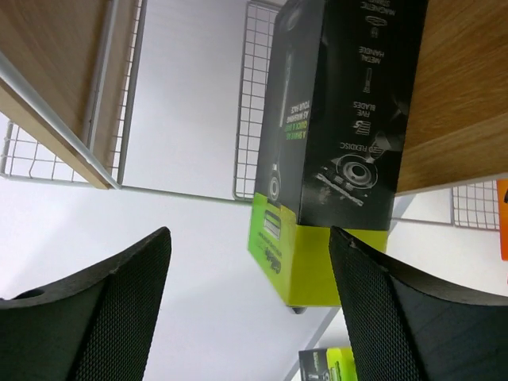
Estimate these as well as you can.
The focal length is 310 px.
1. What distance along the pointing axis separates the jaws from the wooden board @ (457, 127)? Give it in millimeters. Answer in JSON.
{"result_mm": 23}
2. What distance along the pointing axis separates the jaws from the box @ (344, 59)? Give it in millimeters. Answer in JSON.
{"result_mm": 64}
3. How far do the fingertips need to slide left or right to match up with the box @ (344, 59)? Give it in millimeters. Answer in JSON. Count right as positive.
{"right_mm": 47}
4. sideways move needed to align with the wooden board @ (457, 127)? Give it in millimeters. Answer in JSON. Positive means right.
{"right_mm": 89}
